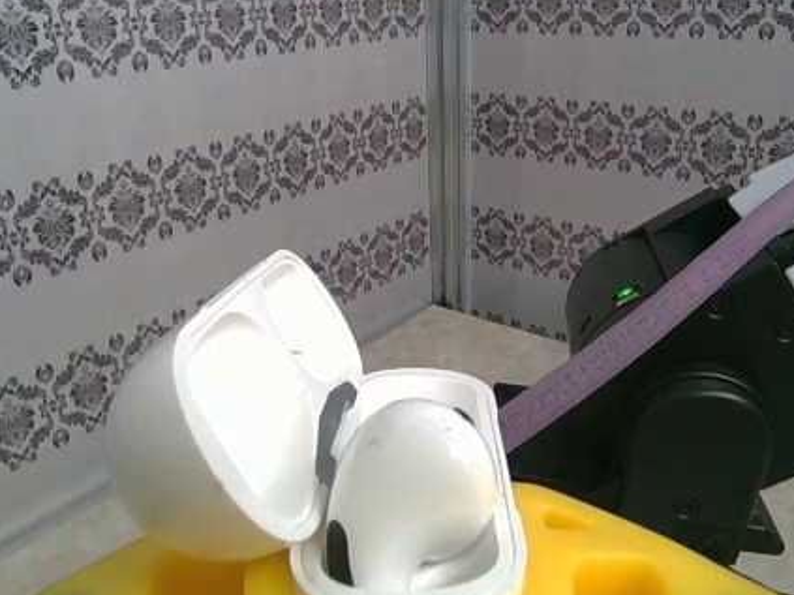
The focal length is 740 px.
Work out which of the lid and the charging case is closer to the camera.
charging case

